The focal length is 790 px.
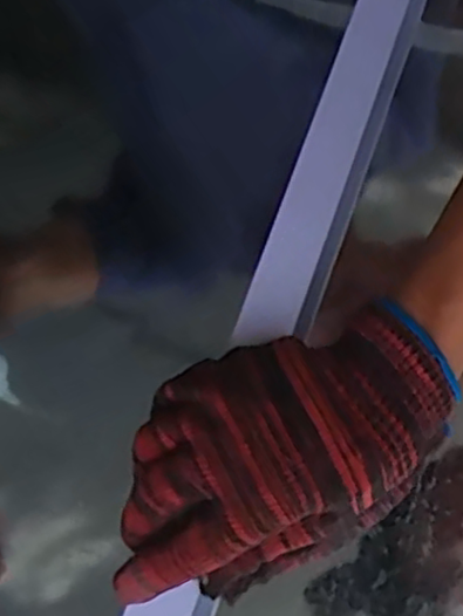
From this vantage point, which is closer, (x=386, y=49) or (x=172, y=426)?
(x=172, y=426)

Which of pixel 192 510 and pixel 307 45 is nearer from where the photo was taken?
pixel 192 510

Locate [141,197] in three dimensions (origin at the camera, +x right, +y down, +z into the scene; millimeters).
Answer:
(-90, -112, 841)

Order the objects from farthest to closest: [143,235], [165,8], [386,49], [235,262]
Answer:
[235,262]
[143,235]
[165,8]
[386,49]

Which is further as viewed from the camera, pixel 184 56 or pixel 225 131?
pixel 225 131

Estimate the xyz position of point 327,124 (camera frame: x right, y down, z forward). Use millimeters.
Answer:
(52, -97, 425)

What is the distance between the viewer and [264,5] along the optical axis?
70.4 centimetres

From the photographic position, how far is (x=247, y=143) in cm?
82.8

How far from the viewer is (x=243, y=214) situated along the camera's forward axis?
3.048 ft

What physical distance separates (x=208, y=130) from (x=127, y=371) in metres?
0.37

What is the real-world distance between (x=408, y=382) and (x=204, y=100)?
490 mm

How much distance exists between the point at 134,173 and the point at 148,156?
0.03m

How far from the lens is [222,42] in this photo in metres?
0.70

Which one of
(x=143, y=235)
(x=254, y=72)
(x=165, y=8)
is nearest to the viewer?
(x=165, y=8)

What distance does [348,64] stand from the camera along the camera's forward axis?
1.441 ft

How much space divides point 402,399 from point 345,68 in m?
0.20

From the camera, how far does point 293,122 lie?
32.75 inches

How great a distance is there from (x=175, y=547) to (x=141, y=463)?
3.9 centimetres

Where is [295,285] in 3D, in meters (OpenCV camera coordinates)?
(0.034, -0.011, 0.404)

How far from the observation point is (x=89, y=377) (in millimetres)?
1006

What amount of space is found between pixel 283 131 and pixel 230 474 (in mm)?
585

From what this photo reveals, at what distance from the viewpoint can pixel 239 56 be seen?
0.73m

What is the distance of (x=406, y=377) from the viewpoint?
0.34 m
